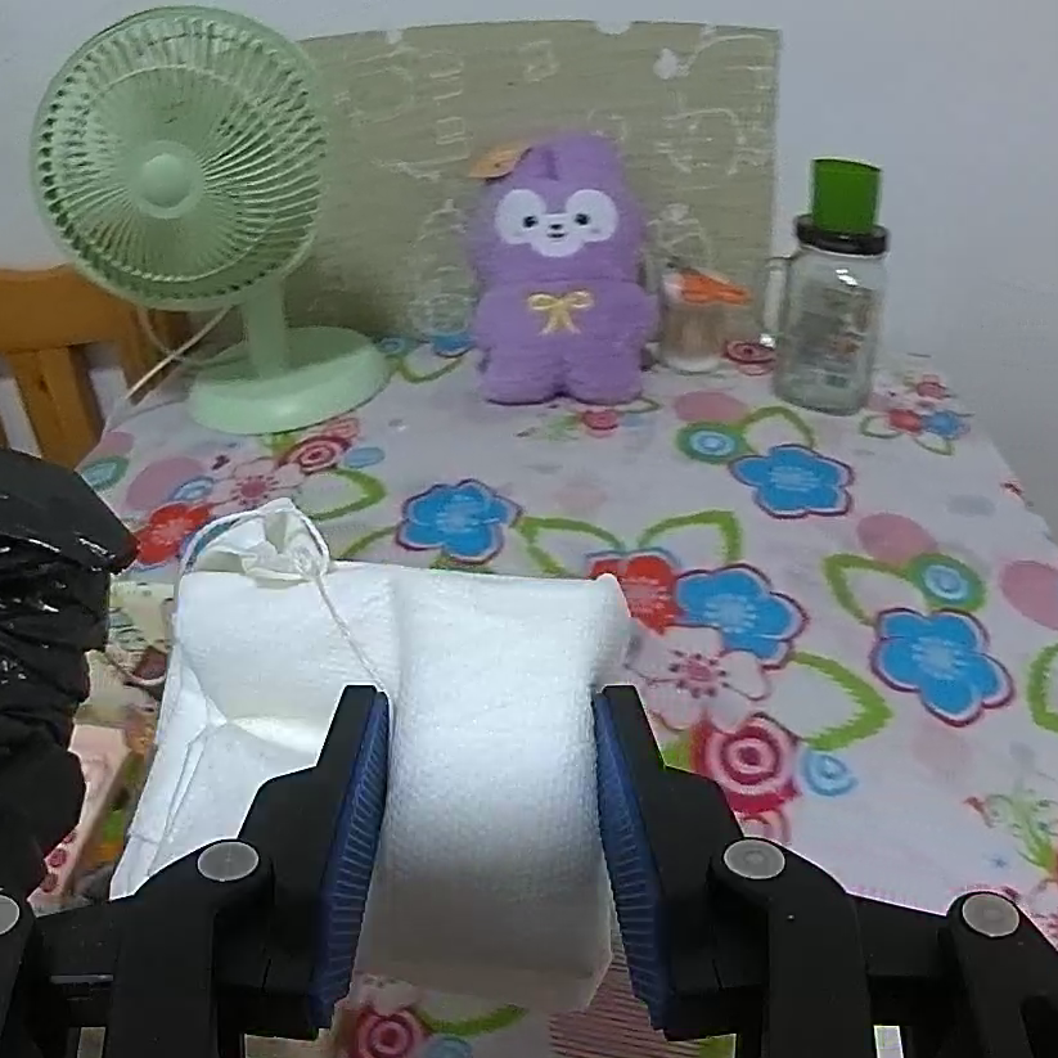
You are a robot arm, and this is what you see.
To pick up the purple plush toy, how wide is it across? Answer: Close to 12.2 centimetres.
Tell me how far it is between the purple plush toy seen at (568,316) and the white cloth seen at (490,879). Answer: 50.0 centimetres or so.
Is it the white cloth seen at (490,879) or the green desk fan that's closer to the camera? Answer: The white cloth is in front.
What is the depth value of the purple plush toy? Answer: That's 56.3 centimetres.
